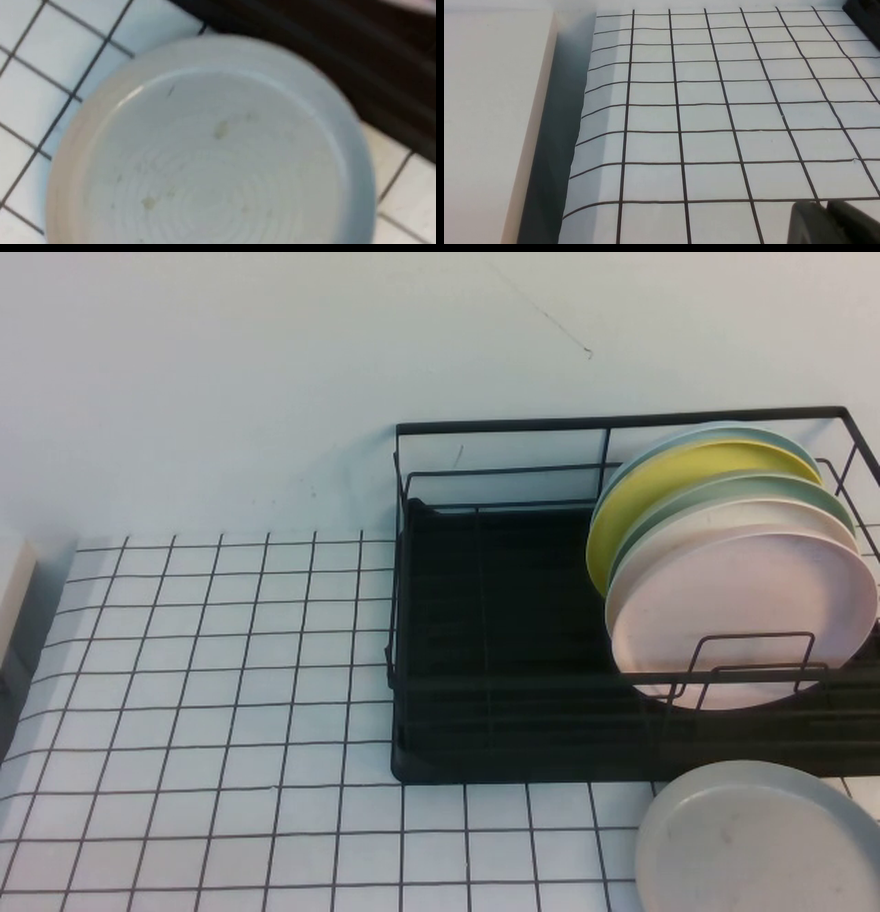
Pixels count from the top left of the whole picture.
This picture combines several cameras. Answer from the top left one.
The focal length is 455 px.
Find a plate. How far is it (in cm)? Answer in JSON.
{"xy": [210, 196], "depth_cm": 30.1}
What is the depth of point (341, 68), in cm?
28.2
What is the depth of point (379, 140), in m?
0.293
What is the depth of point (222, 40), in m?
0.291
